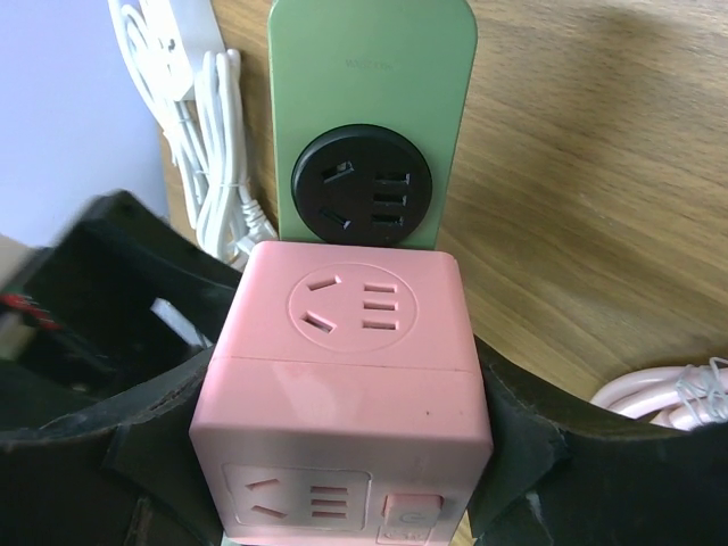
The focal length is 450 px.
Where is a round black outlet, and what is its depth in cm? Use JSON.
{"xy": [362, 179], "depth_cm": 11.1}
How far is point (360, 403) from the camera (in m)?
0.087
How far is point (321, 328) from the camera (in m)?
0.104
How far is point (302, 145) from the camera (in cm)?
10.9
